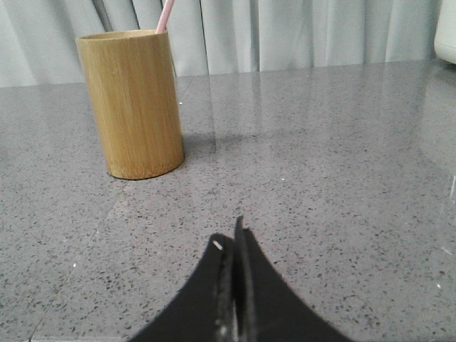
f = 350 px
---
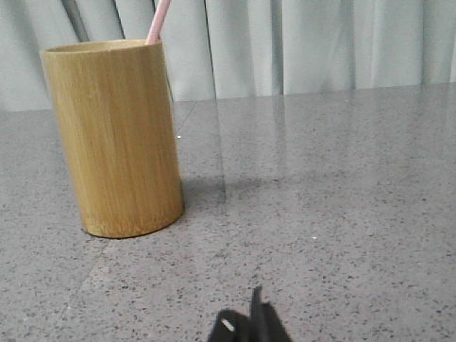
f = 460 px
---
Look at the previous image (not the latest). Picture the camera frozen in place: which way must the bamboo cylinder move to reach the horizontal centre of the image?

Right

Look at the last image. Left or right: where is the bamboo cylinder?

Left

